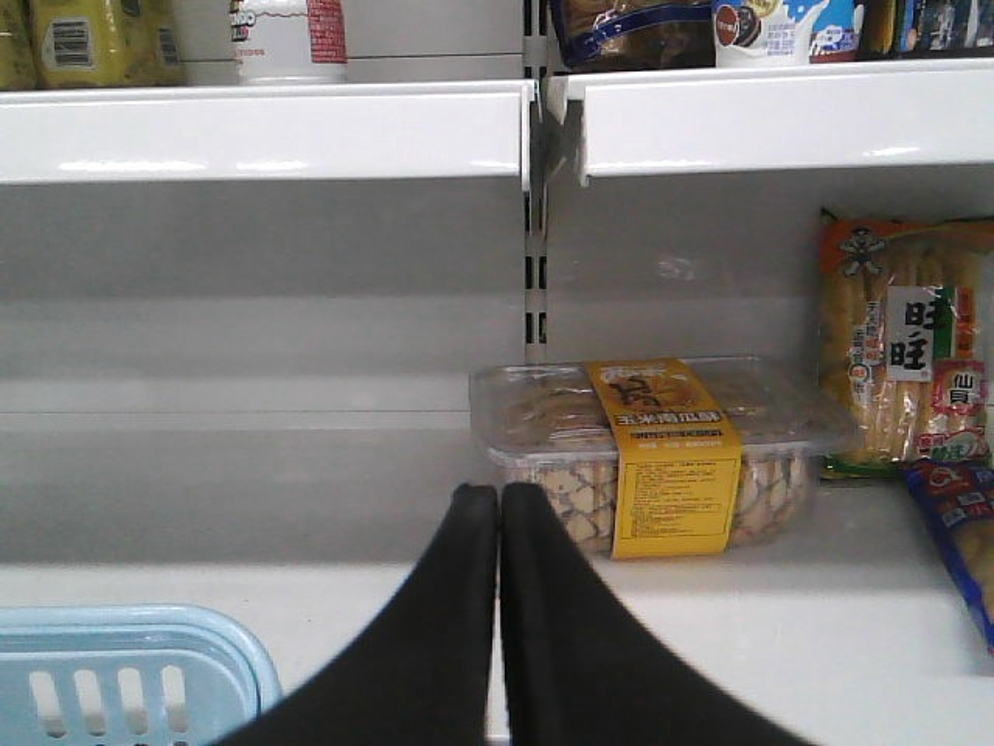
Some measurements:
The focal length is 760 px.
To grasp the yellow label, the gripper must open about 7.2 cm.
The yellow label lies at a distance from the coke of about 29.7 cm.
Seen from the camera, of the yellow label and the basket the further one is the yellow label.
